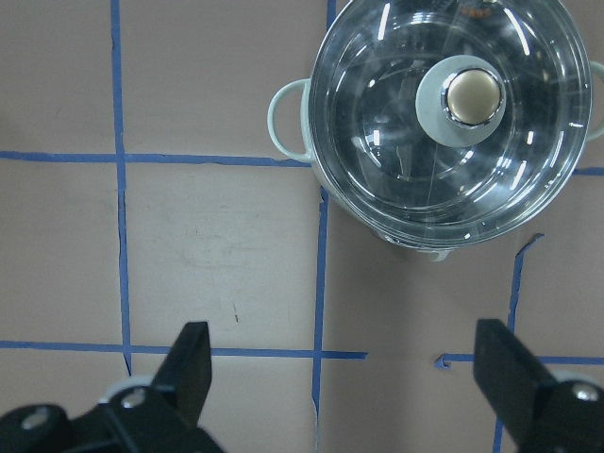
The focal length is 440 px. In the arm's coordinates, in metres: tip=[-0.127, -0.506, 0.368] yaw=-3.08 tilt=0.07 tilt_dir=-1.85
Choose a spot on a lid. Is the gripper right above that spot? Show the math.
Lid: pixel (397, 142)
Going straight down, the gripper lands at: (319, 215)
Gap right in the picture ≈ 0.080 m
Gap up in the picture ≈ 0.081 m
Picture right, in the arm's axes = (cos(yaw), sin(yaw)) = (cos(-3.08), sin(-3.08)) = (-0.998, -0.062)
Picture up, in the arm's axes = (-sin(yaw), cos(yaw)) = (0.062, -0.998)
Move = gap right × picture right + gap up × picture up = 0.080 × (-0.998, -0.062) + 0.081 × (0.062, -0.998) = (-0.075, -0.086) m
Target = tip + move = (-0.127, -0.506) + (-0.075, -0.086) = (-0.202, -0.592) m
Length of the move = √((-0.075)² + (-0.086)²) = 0.114 m
Lined up (within 0.02 m)? 0.114 ≥ 0.02, so no
